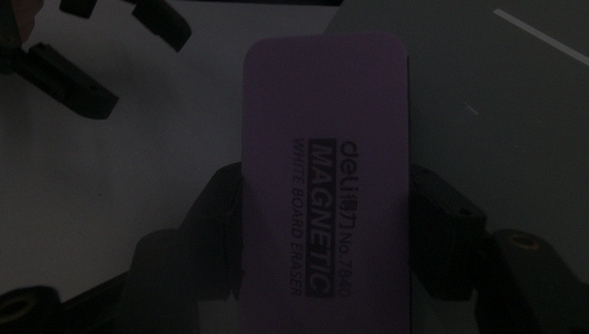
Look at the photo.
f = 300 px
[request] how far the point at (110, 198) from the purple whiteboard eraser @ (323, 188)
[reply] 6.0 in
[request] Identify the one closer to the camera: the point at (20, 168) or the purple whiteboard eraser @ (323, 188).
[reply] The purple whiteboard eraser @ (323, 188), it seems.
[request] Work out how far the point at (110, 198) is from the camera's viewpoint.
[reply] The depth is 7.1 in.
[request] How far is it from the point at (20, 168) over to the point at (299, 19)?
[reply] Somewhere around 13.8 in.
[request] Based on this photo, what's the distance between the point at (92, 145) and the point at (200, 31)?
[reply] About 7.5 in apart.
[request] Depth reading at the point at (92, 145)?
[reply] 7.9 in from the camera.
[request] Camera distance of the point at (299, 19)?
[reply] Somewhere near 16.1 in.
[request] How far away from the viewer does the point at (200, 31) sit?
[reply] It's about 13.0 in away.
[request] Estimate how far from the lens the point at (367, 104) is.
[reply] The depth is 3.2 in.
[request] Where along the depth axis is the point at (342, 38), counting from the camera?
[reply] Around 3.2 in.
